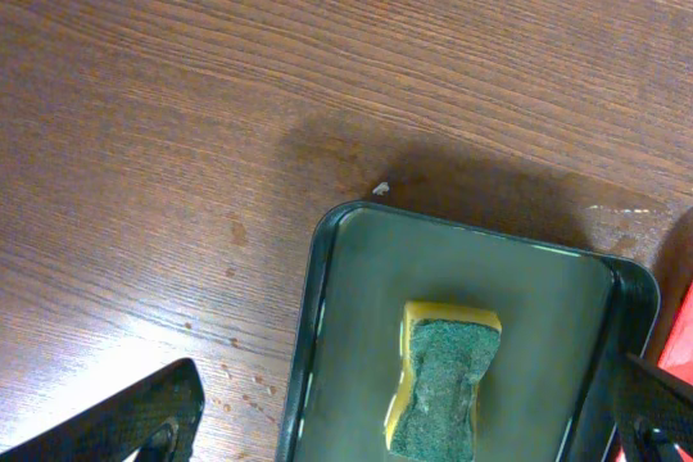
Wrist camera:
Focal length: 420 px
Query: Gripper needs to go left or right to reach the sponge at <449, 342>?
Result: right
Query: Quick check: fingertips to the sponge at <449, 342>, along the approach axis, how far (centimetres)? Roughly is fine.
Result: 11 centimetres
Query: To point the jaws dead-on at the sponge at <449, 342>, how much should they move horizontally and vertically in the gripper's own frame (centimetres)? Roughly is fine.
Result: 2 centimetres right, then 8 centimetres down
